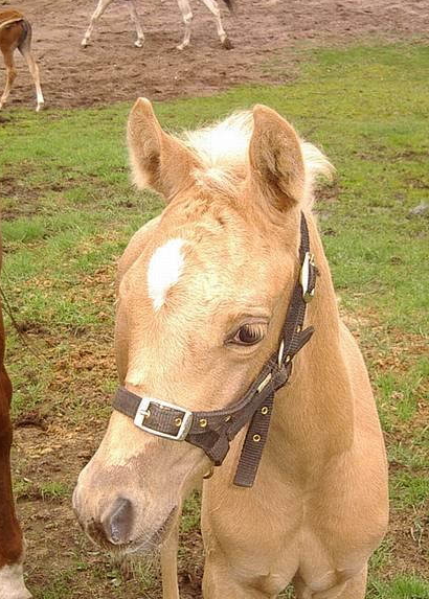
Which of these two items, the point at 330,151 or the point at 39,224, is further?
the point at 330,151

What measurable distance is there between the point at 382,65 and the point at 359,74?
75 cm

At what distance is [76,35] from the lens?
592 inches

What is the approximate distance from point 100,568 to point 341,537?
4.15ft

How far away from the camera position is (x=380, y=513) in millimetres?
2222

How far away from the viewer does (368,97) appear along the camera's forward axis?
11062 millimetres

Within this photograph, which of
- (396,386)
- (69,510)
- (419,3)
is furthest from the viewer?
(419,3)

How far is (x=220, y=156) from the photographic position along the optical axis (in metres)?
1.77

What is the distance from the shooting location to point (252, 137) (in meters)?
1.57

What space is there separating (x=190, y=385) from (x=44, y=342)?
3208 mm

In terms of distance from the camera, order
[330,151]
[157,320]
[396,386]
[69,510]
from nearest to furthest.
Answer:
[157,320] → [69,510] → [396,386] → [330,151]

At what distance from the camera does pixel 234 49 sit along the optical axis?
1410cm

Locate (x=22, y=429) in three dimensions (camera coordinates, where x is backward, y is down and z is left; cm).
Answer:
(-393, 59, 88)

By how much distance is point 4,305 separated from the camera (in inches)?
197

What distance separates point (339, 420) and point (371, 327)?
2721 millimetres

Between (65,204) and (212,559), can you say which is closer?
(212,559)

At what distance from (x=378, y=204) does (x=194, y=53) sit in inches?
305

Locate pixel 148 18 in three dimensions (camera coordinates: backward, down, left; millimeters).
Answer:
(-16583, -5414, 1279)

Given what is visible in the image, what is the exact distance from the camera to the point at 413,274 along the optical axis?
18.0 feet

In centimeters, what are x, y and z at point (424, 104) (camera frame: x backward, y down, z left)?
(-1062, -240, -258)

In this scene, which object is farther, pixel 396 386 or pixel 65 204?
pixel 65 204

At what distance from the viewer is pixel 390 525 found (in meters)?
3.26

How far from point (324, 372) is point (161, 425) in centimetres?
60
